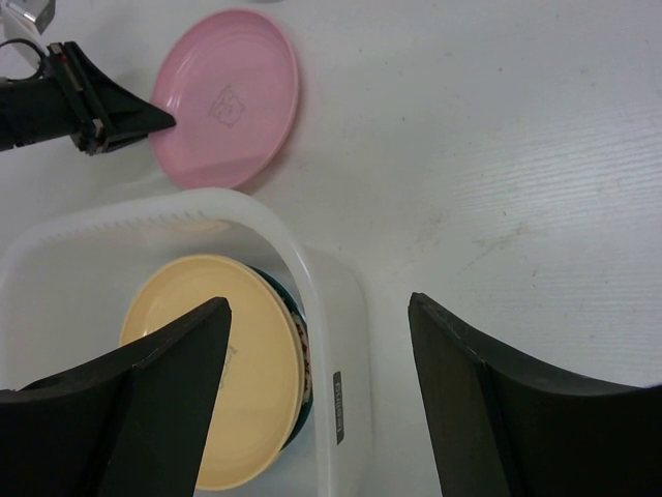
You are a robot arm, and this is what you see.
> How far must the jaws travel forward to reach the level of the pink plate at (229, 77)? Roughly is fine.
36cm.
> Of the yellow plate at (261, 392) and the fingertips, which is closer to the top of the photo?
The fingertips.
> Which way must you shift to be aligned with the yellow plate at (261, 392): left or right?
Left.
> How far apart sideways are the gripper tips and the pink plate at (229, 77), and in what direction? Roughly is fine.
11cm left.
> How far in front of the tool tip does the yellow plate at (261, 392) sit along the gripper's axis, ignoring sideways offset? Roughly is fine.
5cm.
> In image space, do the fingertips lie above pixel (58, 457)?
Yes.
